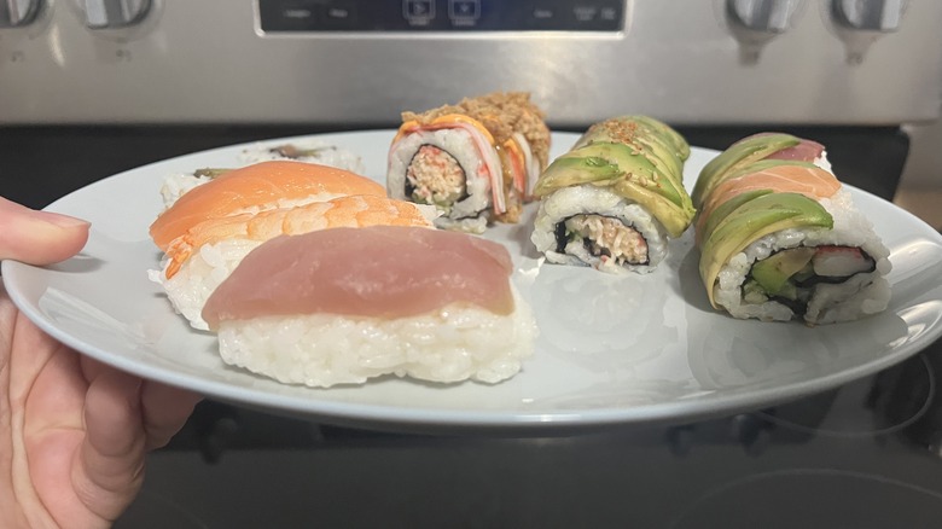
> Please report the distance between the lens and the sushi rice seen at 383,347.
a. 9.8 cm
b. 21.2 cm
b
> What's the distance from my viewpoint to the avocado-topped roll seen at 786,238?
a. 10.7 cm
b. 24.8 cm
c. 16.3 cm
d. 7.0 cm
b
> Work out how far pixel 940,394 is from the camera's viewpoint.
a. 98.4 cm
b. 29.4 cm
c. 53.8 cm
b
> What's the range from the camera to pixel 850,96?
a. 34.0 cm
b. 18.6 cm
a
